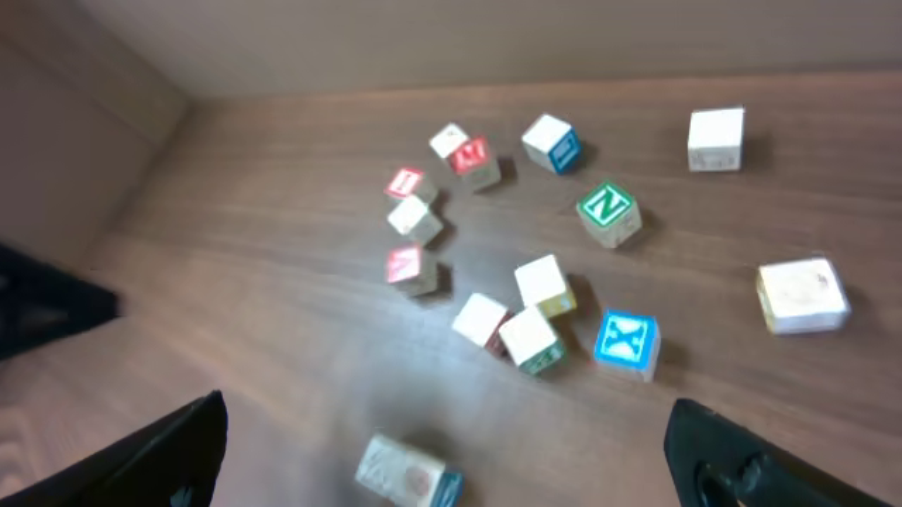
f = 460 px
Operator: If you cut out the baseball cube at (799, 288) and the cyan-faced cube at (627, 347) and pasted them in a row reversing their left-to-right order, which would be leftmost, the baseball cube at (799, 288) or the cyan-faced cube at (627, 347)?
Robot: The baseball cube
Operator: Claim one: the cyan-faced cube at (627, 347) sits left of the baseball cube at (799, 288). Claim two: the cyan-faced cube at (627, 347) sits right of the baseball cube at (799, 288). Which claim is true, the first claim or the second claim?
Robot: The first claim
